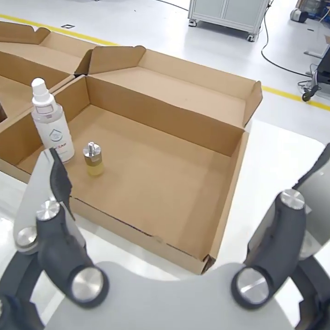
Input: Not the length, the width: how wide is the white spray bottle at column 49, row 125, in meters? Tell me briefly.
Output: The white spray bottle at column 49, row 125 has a width of 0.040 m.
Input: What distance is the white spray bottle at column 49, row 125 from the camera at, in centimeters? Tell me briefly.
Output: The white spray bottle at column 49, row 125 is at a depth of 29.8 cm.
